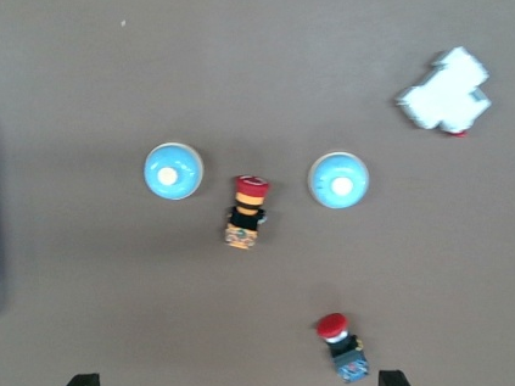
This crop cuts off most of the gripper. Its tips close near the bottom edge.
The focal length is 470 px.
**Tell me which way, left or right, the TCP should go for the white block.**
right

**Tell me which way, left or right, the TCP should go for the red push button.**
right

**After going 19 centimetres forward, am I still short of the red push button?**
yes

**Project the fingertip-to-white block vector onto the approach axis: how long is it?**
approx. 33.2 centimetres

